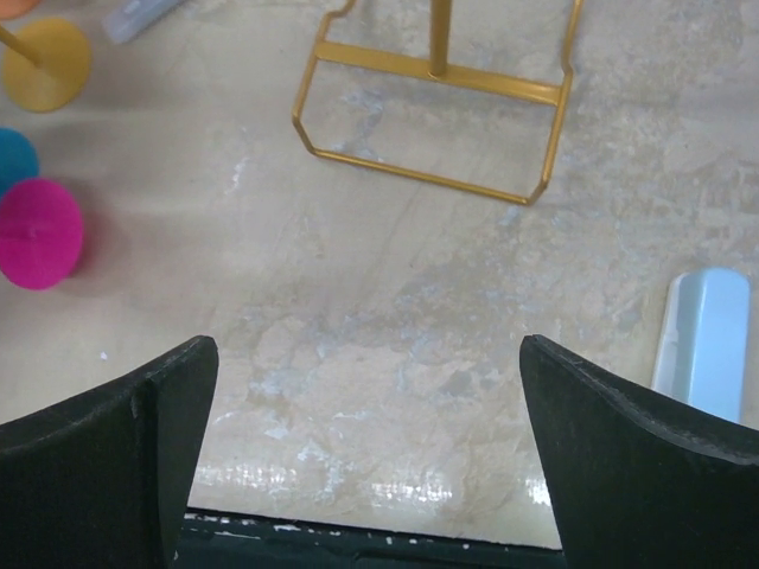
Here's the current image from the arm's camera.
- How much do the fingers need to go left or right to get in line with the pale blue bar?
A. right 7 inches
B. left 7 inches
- A
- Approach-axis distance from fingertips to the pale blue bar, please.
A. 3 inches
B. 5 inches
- A
